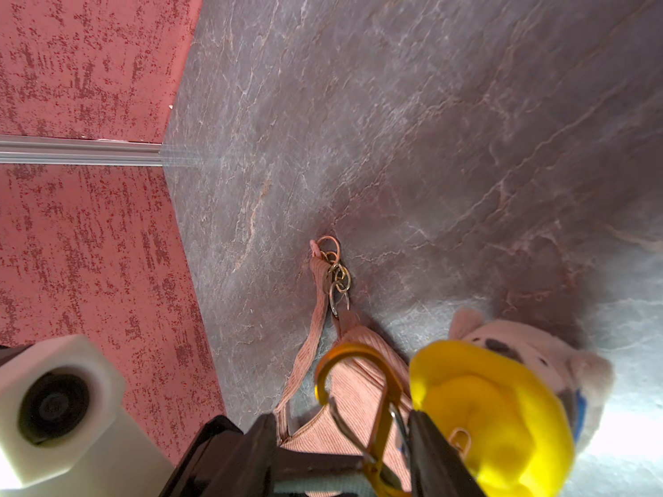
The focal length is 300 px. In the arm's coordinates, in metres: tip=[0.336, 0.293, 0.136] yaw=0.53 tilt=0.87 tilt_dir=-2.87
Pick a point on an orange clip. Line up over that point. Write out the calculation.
Orange clip: pixel (360, 415)
Going straight down, the gripper lands at: (423, 371)
Gap right in the picture ≈ -0.091 m
Gap up in the picture ≈ -0.114 m
Picture right, in the arm's axes = (cos(yaw), sin(yaw)) = (cos(0.53), sin(0.53)) = (0.863, 0.506)
Picture up, in the arm's axes = (-sin(yaw), cos(yaw)) = (-0.506, 0.863)
Move = gap right × picture right + gap up × picture up = -0.091 × (0.863, 0.506) + (-0.114) × (-0.506, 0.863) = (-0.021, -0.144) m
Goal = tip + move = (0.336, 0.293) + (-0.021, -0.144) = (0.315, 0.149) m
Distance to move = √((-0.021)² + (-0.144)²) = 0.146 m
Lined up before moving (within 0.02 m)? 0.146 ≥ 0.02, so no
